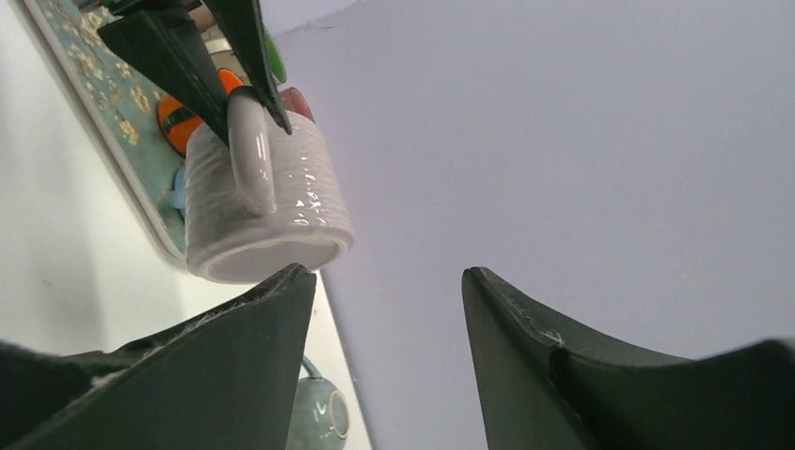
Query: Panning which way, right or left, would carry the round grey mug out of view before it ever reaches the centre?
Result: right
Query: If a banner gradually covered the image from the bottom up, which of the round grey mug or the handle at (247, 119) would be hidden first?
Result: the round grey mug
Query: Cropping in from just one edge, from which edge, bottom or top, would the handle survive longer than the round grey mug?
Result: bottom
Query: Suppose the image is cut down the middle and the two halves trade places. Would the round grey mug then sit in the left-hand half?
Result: no
